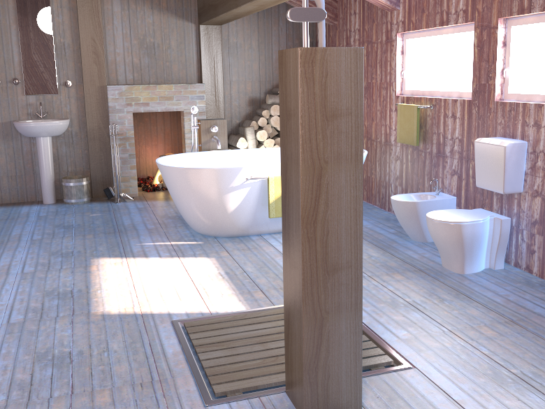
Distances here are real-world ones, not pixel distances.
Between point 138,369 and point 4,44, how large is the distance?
5144mm

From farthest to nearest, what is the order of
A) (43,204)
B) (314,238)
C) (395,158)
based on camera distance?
1. (43,204)
2. (395,158)
3. (314,238)

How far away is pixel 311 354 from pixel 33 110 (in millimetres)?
5663

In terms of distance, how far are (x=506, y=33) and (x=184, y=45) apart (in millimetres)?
4134

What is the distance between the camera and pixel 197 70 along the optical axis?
752 centimetres

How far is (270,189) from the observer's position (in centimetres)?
515

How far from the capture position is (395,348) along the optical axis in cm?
316

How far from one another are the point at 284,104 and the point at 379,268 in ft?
7.59

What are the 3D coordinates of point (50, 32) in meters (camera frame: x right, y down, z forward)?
(-2.47, -1.92, 6.94)

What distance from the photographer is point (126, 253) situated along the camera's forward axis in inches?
197

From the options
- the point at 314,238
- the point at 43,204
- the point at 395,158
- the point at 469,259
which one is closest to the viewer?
the point at 314,238

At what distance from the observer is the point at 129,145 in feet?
23.8

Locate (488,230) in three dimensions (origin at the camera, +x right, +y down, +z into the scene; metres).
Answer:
(1.50, 0.18, 4.28)

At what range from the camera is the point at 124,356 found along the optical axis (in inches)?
125

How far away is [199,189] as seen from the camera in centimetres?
513

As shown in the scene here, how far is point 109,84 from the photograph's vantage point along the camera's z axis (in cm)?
725

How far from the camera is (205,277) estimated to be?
4368 millimetres

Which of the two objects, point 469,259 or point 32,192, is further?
point 32,192

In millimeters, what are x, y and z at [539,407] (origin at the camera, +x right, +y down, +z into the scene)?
(1111, 847, 2569)

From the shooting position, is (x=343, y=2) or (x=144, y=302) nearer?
(x=144, y=302)

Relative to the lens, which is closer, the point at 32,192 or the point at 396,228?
the point at 396,228

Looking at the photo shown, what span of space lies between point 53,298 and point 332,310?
7.46 ft

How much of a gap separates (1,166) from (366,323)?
5.20m
